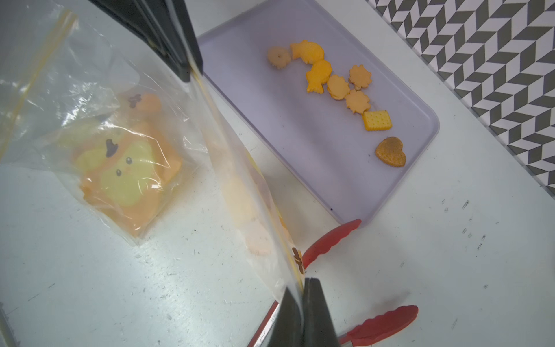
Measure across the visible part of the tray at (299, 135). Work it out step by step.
Actual span ≈ 39.5 cm
Edges: (236, 16), (400, 180)
Span in the image = √((400 - 236)² + (180 - 16)²) = 232 px
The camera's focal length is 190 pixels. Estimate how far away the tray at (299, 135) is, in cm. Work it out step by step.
Depth = focal length × actual span / span in the image = 190 × 39.5 / 232 = 32.3 cm
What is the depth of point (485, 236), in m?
0.313
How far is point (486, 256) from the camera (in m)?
0.304
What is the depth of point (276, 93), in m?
0.324
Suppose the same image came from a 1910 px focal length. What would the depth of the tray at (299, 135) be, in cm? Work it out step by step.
Depth = focal length × actual span / span in the image = 1910 × 39.5 / 232 = 325.2 cm
